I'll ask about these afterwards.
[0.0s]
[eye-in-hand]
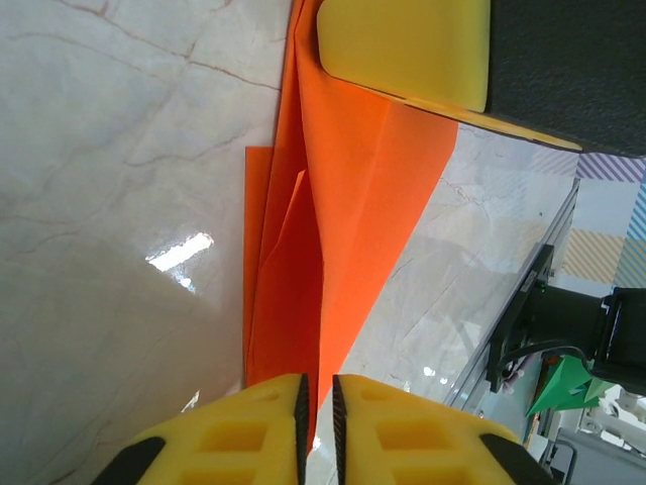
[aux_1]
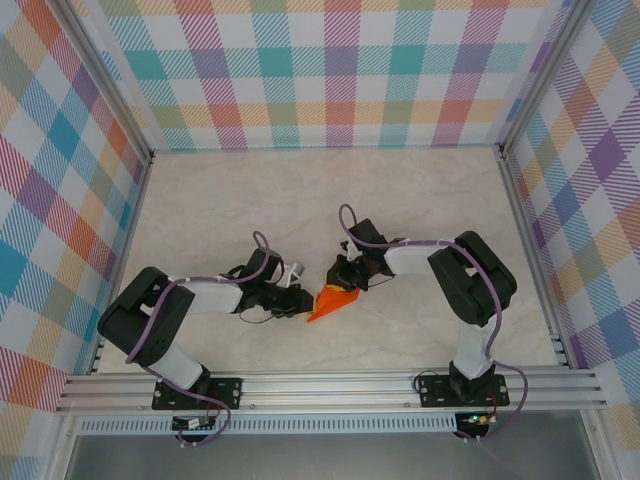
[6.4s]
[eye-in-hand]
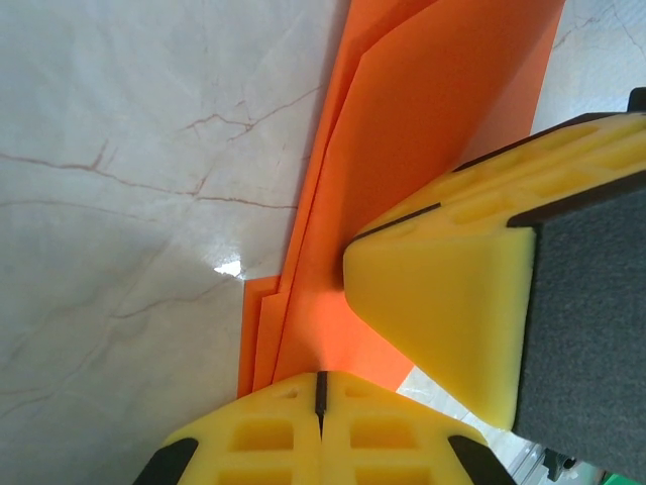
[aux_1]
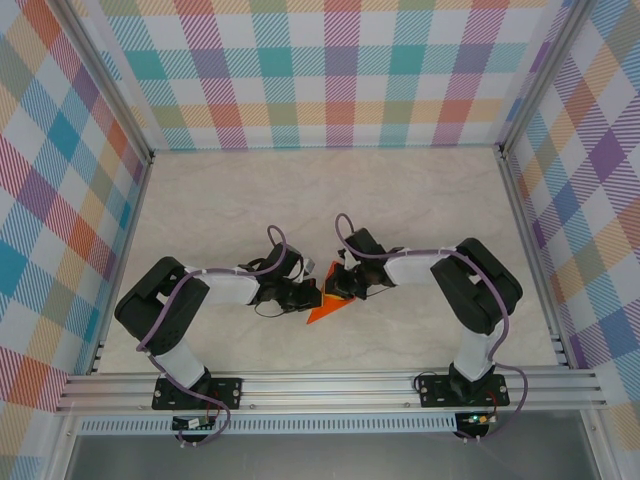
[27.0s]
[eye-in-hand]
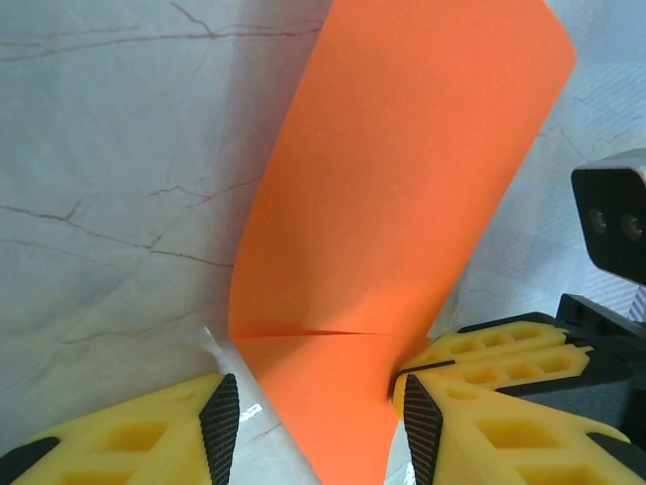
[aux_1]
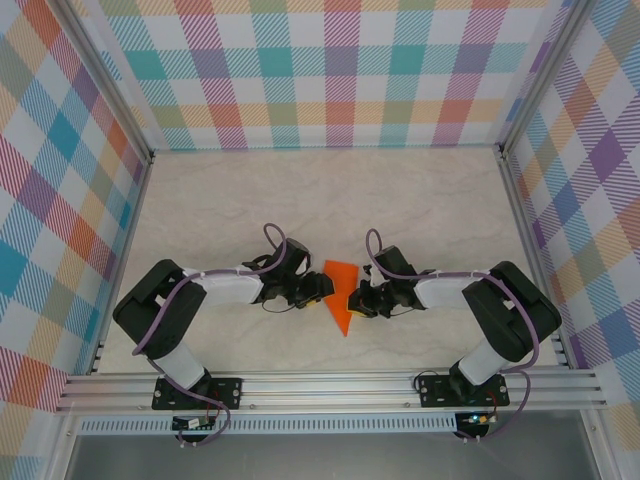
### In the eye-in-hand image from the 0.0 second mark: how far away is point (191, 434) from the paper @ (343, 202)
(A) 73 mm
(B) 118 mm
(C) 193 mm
(A) 73 mm

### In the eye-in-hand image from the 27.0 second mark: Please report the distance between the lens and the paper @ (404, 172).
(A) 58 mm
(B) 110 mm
(B) 110 mm

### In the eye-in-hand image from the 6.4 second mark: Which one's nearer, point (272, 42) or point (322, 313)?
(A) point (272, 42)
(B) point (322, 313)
(A) point (272, 42)

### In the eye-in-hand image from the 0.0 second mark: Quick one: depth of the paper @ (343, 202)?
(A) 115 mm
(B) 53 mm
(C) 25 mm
(A) 115 mm

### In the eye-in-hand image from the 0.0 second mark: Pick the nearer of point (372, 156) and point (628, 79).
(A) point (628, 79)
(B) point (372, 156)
(A) point (628, 79)

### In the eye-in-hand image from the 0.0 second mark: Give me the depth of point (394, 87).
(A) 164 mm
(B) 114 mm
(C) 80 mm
(C) 80 mm

